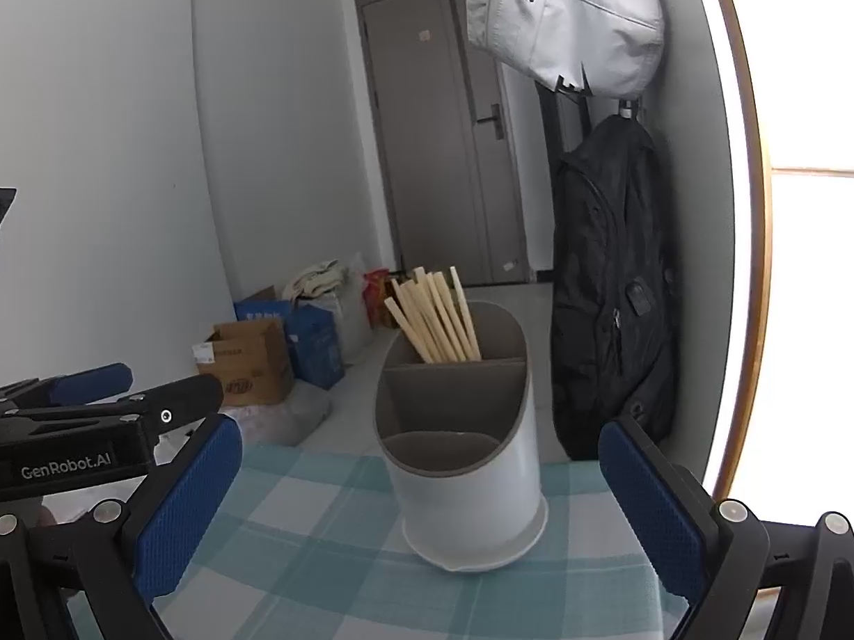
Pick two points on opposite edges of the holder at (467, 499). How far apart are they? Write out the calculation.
Physical size ≈ 10.1 cm
Edges: (380, 448), (537, 429)
Size in the image = √((537 − 380)² + (448 − 429)²) = 158 px
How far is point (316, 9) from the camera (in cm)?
202.7
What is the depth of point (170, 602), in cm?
23.1
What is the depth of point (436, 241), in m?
2.693
